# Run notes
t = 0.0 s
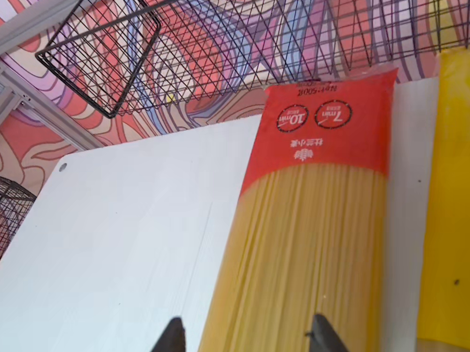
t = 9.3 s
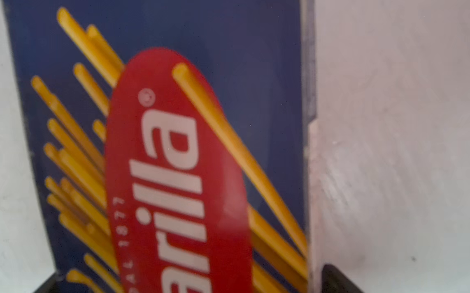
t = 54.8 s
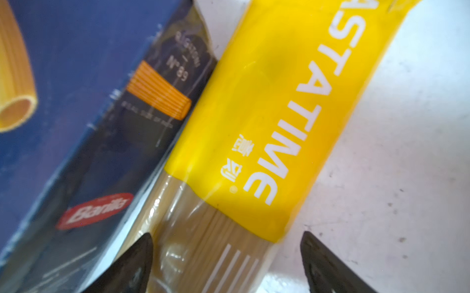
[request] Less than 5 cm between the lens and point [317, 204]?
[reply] no
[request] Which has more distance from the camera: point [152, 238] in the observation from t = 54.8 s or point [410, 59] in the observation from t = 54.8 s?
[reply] Point [410, 59] in the observation from t = 54.8 s lies farther out.
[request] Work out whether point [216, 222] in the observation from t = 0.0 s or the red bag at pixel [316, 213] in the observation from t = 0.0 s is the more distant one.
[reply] It would be point [216, 222] in the observation from t = 0.0 s.
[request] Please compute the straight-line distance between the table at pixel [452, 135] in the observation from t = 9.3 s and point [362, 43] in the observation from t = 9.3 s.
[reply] I'd say 4.2 cm.
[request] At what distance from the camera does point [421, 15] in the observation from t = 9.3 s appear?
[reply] Roughly 9.4 cm.
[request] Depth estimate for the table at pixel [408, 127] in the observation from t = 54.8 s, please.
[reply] 11.1 cm.
